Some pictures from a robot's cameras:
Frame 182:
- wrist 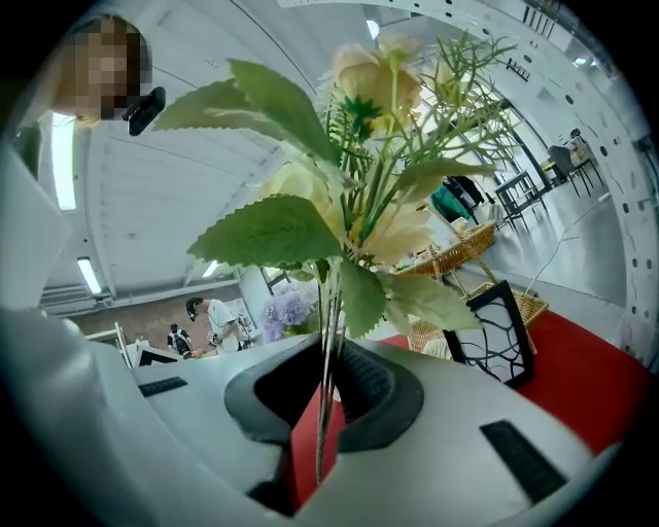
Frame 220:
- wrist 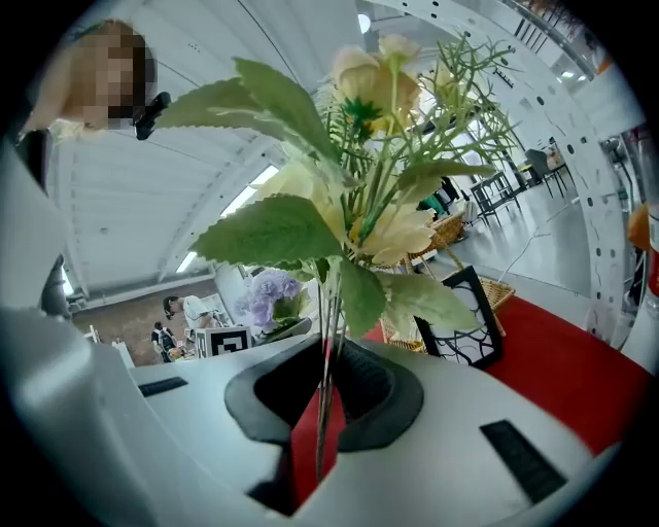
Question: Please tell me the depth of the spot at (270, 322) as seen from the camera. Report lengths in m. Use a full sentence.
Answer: Seen from the camera, the spot at (270, 322) lies at a depth of 0.24 meters.

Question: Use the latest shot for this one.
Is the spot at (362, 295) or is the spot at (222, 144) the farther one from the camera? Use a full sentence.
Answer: Of the spot at (362, 295) and the spot at (222, 144), the camera is farther from the spot at (222, 144).

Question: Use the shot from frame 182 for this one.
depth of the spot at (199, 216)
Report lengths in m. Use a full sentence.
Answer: The camera is separated from the spot at (199, 216) by 2.08 meters.

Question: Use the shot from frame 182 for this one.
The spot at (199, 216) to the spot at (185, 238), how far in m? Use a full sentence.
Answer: distance from the spot at (199, 216) to the spot at (185, 238) is roughly 0.64 meters

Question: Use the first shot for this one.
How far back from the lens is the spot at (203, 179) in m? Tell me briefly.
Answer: The camera depth at the spot at (203, 179) is 1.55 meters.

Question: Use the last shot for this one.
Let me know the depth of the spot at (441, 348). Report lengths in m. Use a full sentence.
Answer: The camera sees the spot at (441, 348) at a depth of 0.18 meters.

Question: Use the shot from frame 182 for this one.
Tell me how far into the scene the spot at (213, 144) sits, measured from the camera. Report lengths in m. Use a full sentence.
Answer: Looking through the camera, the spot at (213, 144) is about 1.23 meters away.

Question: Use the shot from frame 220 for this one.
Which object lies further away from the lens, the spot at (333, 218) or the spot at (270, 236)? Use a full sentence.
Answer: Seen from the camera, of the spot at (333, 218) and the spot at (270, 236) the further one is the spot at (333, 218).

